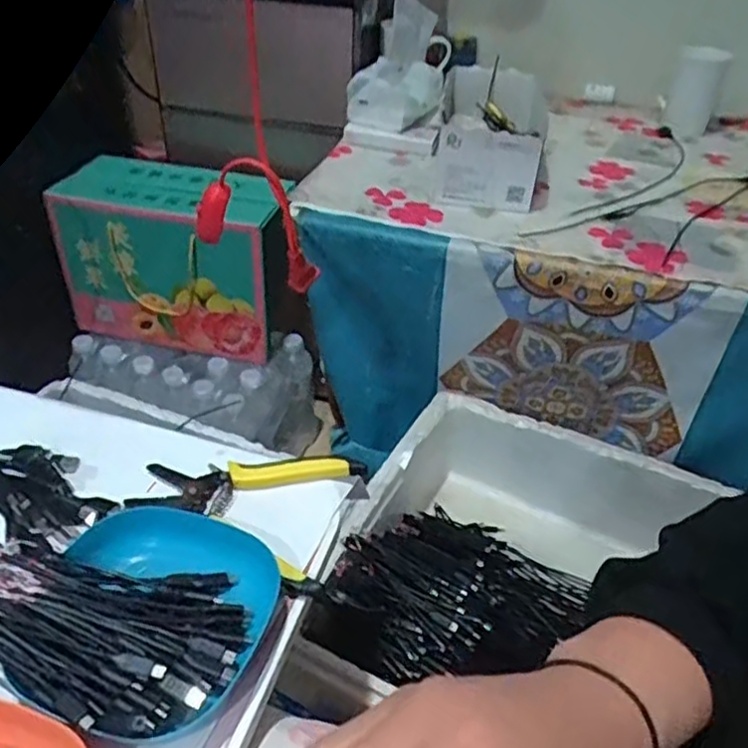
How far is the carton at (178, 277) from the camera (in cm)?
110.4
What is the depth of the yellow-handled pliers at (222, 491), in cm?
50.2
